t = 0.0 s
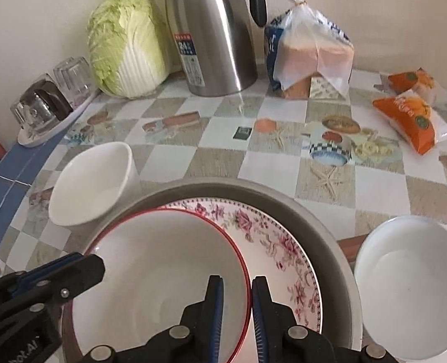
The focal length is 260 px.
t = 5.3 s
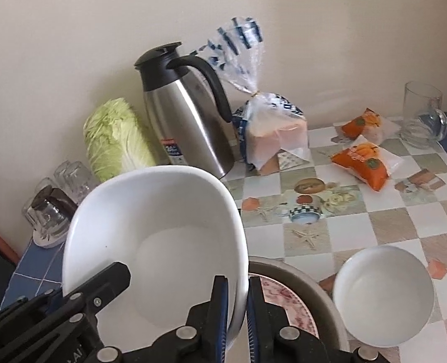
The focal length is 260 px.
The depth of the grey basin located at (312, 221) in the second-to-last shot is 17.5cm.
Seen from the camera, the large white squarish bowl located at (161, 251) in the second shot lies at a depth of 17.3cm.
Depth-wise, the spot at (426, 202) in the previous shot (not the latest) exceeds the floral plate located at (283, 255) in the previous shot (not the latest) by 4.8cm.
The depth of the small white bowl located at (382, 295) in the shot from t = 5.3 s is 23.6cm.
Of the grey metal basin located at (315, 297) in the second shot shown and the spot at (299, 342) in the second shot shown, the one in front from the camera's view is the spot at (299, 342) in the second shot shown.
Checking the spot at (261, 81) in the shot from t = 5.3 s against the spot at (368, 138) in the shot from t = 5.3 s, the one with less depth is the spot at (368, 138) in the shot from t = 5.3 s.
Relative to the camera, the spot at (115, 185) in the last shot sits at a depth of 15.0cm.
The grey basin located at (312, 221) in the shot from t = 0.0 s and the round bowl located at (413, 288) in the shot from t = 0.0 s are 12.9cm apart.
